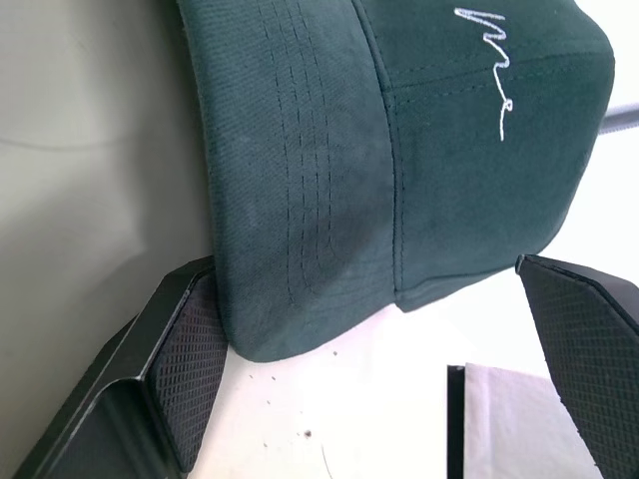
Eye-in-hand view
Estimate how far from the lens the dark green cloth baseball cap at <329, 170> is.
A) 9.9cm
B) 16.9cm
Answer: A) 9.9cm
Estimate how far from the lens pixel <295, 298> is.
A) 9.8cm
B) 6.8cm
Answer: A) 9.8cm
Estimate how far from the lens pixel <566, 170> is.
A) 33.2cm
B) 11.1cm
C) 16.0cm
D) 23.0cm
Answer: C) 16.0cm
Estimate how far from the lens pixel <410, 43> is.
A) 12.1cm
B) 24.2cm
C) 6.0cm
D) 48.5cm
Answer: A) 12.1cm
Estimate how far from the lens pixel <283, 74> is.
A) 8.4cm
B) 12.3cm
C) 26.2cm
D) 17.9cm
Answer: A) 8.4cm
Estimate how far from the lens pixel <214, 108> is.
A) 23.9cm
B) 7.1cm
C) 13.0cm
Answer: B) 7.1cm
